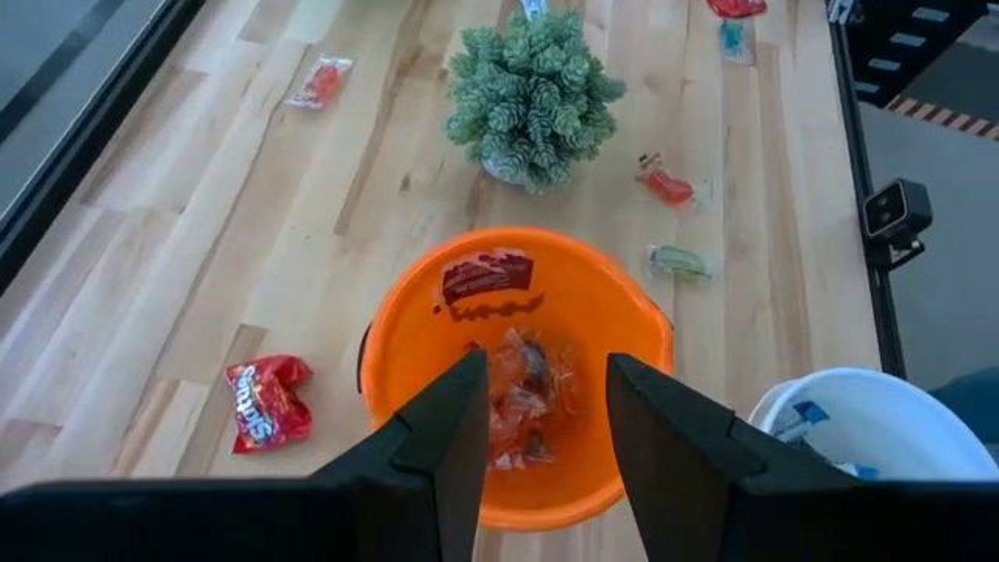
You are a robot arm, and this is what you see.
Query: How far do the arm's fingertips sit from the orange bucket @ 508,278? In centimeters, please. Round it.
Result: Approx. 23 cm.
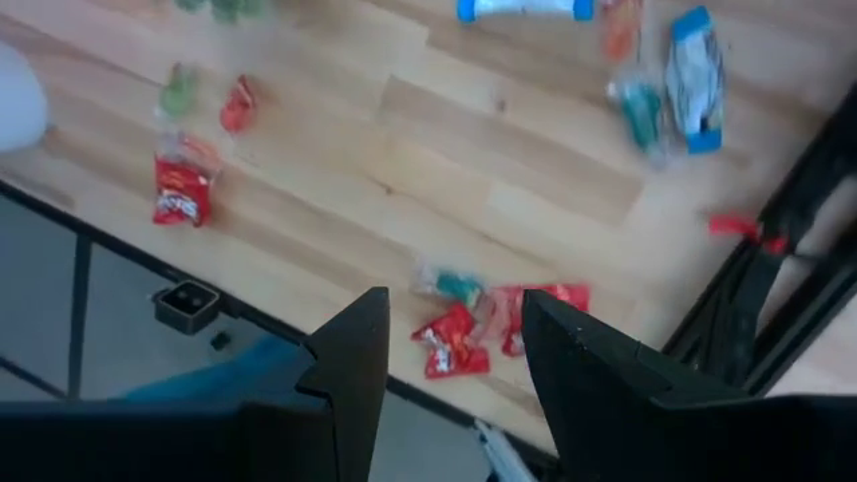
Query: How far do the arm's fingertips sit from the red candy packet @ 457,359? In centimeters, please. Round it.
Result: Approx. 31 cm.
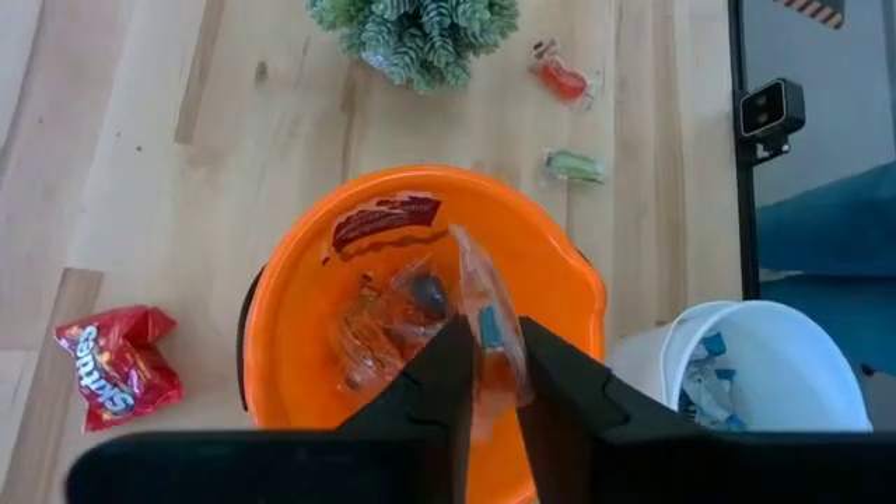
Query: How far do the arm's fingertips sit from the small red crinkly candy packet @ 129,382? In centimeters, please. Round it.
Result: Approx. 26 cm.
